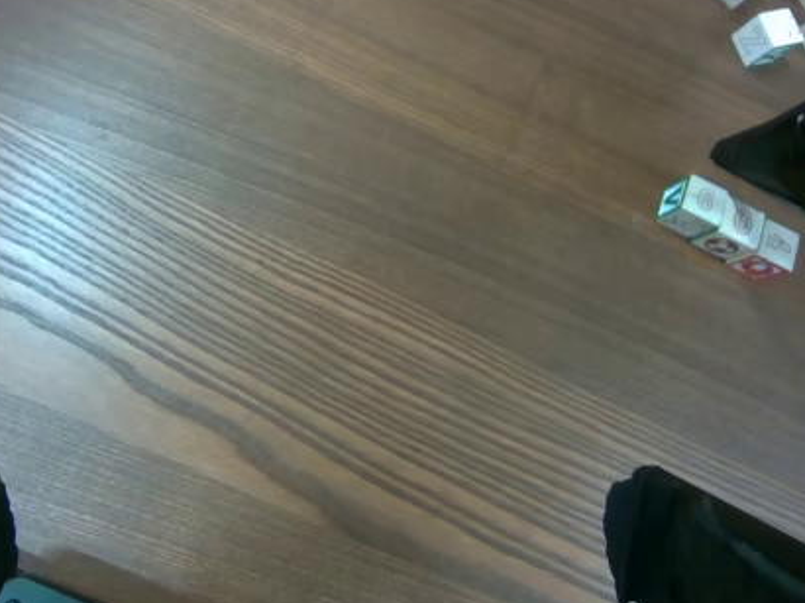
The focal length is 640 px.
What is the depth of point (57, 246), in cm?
39.6
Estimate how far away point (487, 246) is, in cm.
43.9
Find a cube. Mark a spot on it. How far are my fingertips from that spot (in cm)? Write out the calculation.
Where the fingertips would meet: at (313, 503), depth ≈ 9.5 cm
Cube: at (770, 34), depth ≈ 48.7 cm
Ahead = object depth − fingertip depth = 48.7 − 9.5 = 39.2 cm
Right of the fingertips ≈ 35.0 cm
Down from the fingertips ≈ -22.2 cm
Total distance = √(ahead² + right² + down²) = √(39.2² + 35.0² + (-22.2)²) = 57.0 cm
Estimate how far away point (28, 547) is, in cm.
35.3
